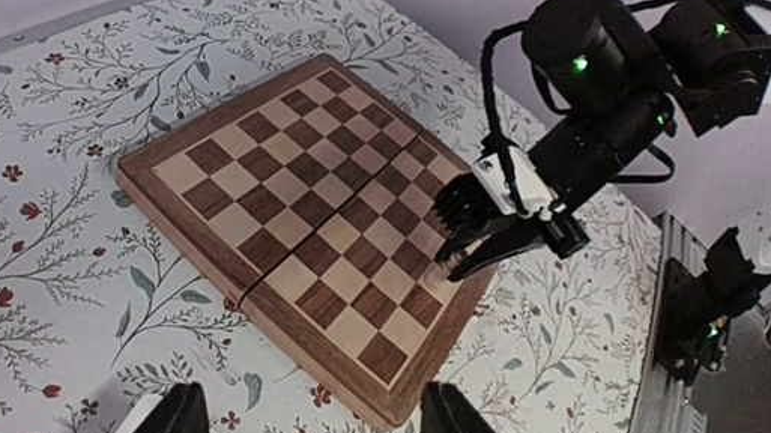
Input: Is the board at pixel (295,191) less than 10 cm away from the gripper tips or not?
Output: Nope.
